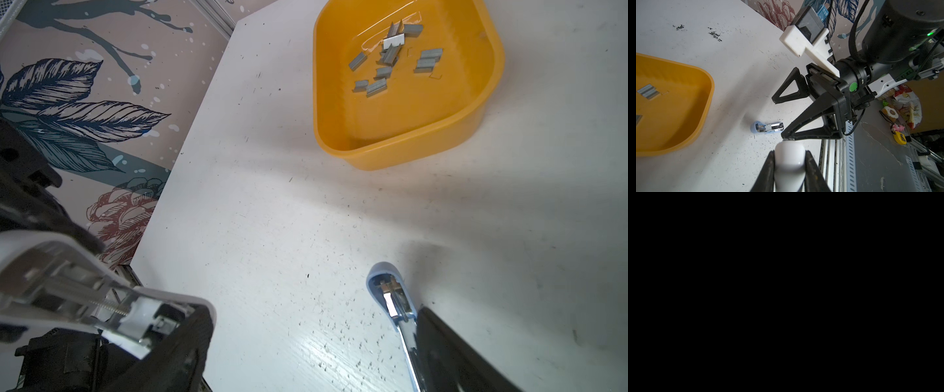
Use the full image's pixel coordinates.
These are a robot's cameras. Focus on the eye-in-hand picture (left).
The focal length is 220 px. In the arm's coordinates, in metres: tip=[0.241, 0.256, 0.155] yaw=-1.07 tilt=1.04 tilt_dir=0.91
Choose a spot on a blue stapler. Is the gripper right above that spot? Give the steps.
Blue stapler: pixel (390, 292)
Going straight down, the gripper lands at: (390, 311)
Gap right in the picture ≈ 0.005 m
Gap up in the picture ≈ 0.013 m
Picture right, in the arm's axes = (cos(yaw), sin(yaw)) = (cos(-1.07), sin(-1.07)) = (0.480, -0.877)
Picture up, in the arm's axes = (-sin(yaw), cos(yaw)) = (0.877, 0.480)
Move = gap right × picture right + gap up × picture up = 0.005 × (0.480, -0.877) + 0.013 × (0.877, 0.480) = (0.014, 0.002) m
Goal = tip + move = (0.241, 0.256) + (0.014, 0.002) = (0.255, 0.258) m
Length of the move = √(0.014² + 0.002²) = 0.014 m
Lined up (within 0.02 m)? 0.014 < 0.02, so yes
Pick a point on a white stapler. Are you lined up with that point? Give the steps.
White stapler: pixel (102, 295)
Going straight down, the gripper lands at: (390, 311)
Gap right in the picture ≈ -0.050 m
Gap up in the picture ≈ 0.009 m
Picture right, in the arm's axes = (cos(yaw), sin(yaw)) = (cos(-1.07), sin(-1.07)) = (0.480, -0.877)
Picture up, in the arm's axes = (-sin(yaw), cos(yaw)) = (0.877, 0.480)
Move = gap right × picture right + gap up × picture up = -0.050 × (0.480, -0.877) + 0.009 × (0.877, 0.480) = (-0.016, 0.048) m
Goal = tip + move = (0.241, 0.256) + (-0.016, 0.048) = (0.225, 0.304) m
Length of the move = √((-0.016)² + 0.048²) = 0.051 m
Lined up (within 0.02 m)? 0.051 ≥ 0.02, so no
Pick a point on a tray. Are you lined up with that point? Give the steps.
Tray: pixel (401, 151)
Going straight down, the gripper lands at: (390, 311)
Gap right in the picture ≈ 0.035 m
Gap up in the picture ≈ 0.124 m
Picture right, in the arm's axes = (cos(yaw), sin(yaw)) = (cos(-1.07), sin(-1.07)) = (0.480, -0.877)
Picture up, in the arm's axes = (-sin(yaw), cos(yaw)) = (0.877, 0.480)
Move = gap right × picture right + gap up × picture up = 0.035 × (0.480, -0.877) + 0.124 × (0.877, 0.480) = (0.126, 0.029) m
Goal = tip + move = (0.241, 0.256) + (0.126, 0.029) = (0.367, 0.285) m
Length of the move = √(0.126² + 0.029²) = 0.129 m
Lined up (within 0.02 m)? 0.129 ≥ 0.02, so no
